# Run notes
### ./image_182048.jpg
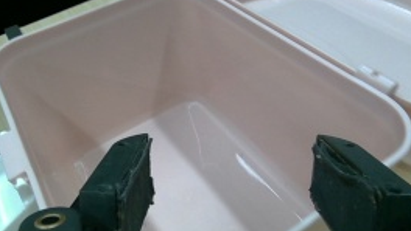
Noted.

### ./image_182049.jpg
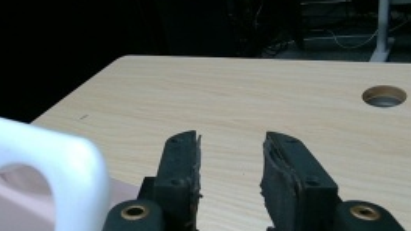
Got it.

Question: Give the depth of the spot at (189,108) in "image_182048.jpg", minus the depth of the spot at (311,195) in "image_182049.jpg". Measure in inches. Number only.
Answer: 10.7

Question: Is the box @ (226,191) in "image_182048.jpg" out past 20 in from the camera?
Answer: No.

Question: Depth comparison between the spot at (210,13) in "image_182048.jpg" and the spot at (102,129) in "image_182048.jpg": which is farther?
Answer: spot at (102,129) in "image_182048.jpg"

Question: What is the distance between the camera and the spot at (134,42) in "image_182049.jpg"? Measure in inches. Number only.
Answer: 62.5

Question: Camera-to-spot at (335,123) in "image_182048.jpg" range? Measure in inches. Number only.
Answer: 7.6

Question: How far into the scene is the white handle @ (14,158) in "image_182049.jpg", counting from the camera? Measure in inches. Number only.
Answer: 5.1

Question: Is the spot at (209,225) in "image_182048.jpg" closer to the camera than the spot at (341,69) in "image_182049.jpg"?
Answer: Yes.

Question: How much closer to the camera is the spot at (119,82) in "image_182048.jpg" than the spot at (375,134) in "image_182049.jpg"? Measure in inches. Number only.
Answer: 3.0

